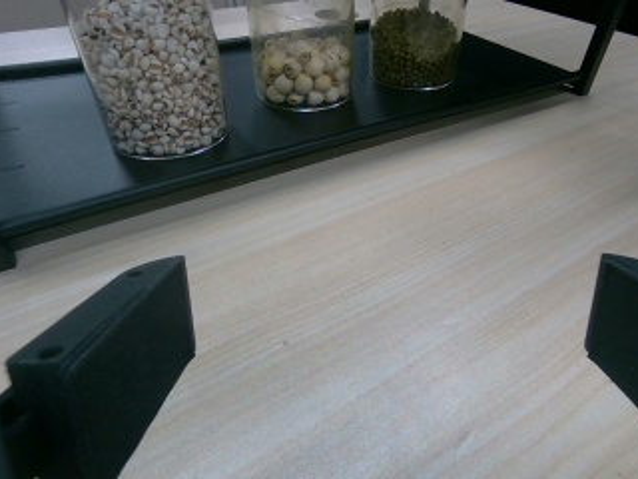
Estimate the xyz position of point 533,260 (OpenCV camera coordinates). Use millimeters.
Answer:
(95, 9, 185)

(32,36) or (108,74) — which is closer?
(108,74)

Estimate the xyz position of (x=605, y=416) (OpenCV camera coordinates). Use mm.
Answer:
(91, 56, 129)

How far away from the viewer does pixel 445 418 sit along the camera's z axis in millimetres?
131

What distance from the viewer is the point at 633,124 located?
0.28 metres

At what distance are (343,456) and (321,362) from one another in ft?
0.11

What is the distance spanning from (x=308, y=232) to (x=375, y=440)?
0.329 ft

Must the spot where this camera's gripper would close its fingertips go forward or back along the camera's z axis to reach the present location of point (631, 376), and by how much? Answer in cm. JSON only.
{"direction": "back", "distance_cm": 3.2}

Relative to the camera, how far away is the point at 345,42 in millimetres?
265

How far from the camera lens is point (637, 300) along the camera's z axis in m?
0.08

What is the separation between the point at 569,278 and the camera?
0.577 feet

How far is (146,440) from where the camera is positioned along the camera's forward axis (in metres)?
0.13

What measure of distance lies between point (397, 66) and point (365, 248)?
165 mm

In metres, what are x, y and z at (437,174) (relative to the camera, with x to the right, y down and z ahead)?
(0.067, -0.037, 0.240)

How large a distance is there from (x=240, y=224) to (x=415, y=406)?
115 mm

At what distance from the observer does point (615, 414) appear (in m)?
0.13

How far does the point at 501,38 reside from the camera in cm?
43.3

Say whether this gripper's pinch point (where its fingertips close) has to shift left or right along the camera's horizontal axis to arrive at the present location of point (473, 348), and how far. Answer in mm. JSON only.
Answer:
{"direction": "right", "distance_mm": 36}

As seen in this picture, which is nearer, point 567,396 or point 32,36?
point 567,396

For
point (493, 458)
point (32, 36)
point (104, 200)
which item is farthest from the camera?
point (32, 36)

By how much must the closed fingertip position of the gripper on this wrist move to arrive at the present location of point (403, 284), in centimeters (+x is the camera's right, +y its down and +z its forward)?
(1.6, 1.6, 6.5)

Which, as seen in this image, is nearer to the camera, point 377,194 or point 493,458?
point 493,458

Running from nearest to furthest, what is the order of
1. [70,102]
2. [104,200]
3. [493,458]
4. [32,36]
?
[493,458]
[104,200]
[70,102]
[32,36]

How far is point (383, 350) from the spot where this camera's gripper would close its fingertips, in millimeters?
55

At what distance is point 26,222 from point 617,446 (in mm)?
226

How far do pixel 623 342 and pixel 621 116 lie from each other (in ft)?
0.94

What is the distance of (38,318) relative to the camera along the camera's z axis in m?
0.17
